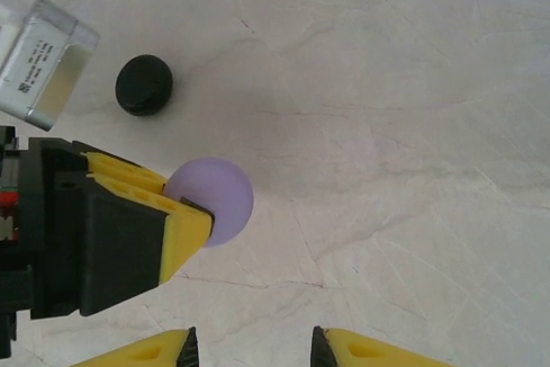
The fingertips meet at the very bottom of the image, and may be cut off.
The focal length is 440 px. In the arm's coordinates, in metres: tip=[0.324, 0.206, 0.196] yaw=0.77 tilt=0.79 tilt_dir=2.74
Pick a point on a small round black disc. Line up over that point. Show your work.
Small round black disc: at (143, 87)
Where the gripper would land: (370, 318)
Gap right in the image ≈ -0.154 m
Gap up in the image ≈ 0.172 m
Image right, in the arm's axes = (cos(yaw), sin(yaw)) = (cos(0.77), sin(0.77)) = (0.718, 0.696)
Image up, in the arm's axes = (-sin(yaw), cos(yaw)) = (-0.696, 0.718)
Move = gap right × image right + gap up × image up = -0.154 × (0.718, 0.696) + 0.172 × (-0.696, 0.718) = (-0.230, 0.016) m
New position = tip + move = (0.324, 0.206) + (-0.230, 0.016) = (0.094, 0.222) m
Distance to move = √((-0.230)² + 0.016²) = 0.231 m
Lined up to begin with (within 0.02 m)? 0.231 ≥ 0.02, so no
